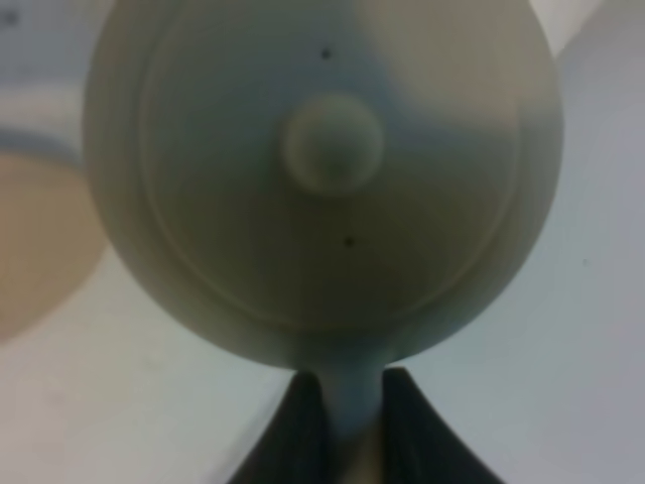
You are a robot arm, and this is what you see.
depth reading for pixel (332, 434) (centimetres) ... 10.6
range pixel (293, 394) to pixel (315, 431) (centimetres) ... 1.1
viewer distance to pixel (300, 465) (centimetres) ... 8.4
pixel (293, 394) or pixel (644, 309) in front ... pixel (293, 394)
